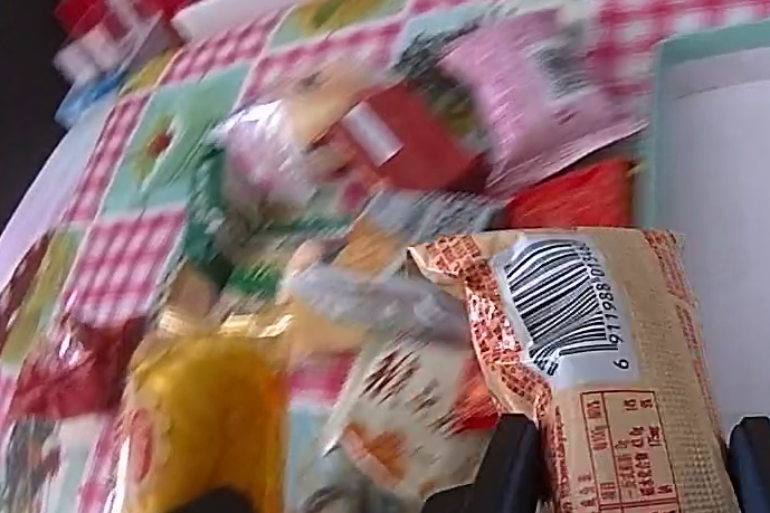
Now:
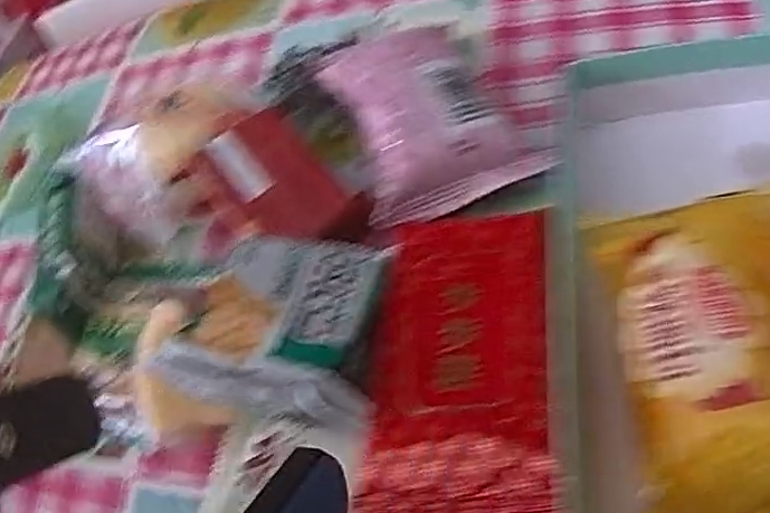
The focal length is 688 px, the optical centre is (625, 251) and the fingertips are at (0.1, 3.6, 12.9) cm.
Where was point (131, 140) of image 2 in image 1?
[274, 114]
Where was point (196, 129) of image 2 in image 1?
[334, 103]
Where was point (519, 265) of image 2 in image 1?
[612, 212]
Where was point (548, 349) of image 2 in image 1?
[636, 279]
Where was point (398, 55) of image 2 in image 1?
[510, 38]
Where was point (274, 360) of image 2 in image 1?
[400, 277]
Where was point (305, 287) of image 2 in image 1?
[430, 227]
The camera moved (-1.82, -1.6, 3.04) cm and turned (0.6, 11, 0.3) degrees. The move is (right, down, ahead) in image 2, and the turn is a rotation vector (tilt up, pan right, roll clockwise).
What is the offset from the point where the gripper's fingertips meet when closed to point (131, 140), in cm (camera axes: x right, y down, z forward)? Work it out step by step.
In image 1: (274, 114)
Lens distortion: too large to triangulate
Depth by eye ≈ 22.2 cm
Right of the camera ≈ -19.9 cm
Down from the camera ≈ -4.5 cm
From the fingertips = (right, down, depth) - fingertips = (-19.9, -4.5, 22.2) - (0.1, 3.6, 12.9) = (-20.0, -8.1, 9.3) cm
Between the fingers? no
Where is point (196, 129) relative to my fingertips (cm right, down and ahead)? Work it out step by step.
In image 1: (334, 103)
Lens distortion: too large to triangulate
Depth by eye ≈ 23.6 cm
Right of the camera ≈ -17.4 cm
Down from the camera ≈ -5.0 cm
From the fingertips = (right, down, depth) - fingertips = (-17.4, -5.0, 23.6) - (0.1, 3.6, 12.9) = (-17.5, -8.6, 10.7) cm
Between the fingers? no
